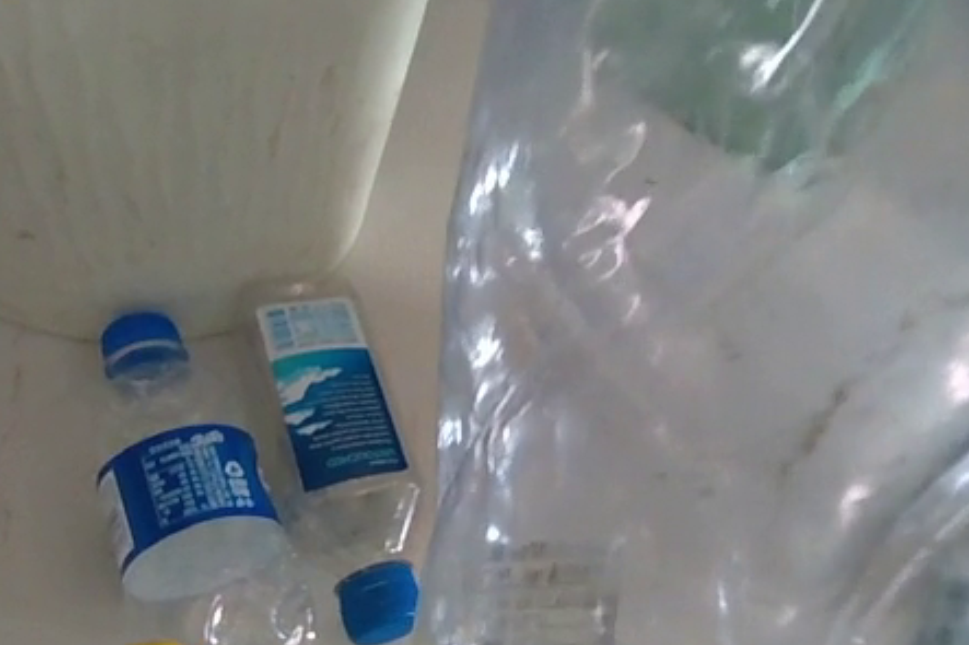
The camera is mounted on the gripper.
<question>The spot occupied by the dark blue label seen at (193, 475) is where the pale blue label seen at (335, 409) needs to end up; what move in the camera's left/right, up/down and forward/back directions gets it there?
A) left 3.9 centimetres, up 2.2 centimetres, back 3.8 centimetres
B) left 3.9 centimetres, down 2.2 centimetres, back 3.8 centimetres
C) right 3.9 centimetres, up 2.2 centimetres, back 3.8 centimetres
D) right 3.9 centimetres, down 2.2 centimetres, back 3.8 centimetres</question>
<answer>B)</answer>
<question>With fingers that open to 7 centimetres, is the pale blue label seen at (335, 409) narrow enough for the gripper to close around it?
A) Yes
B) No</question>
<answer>A)</answer>
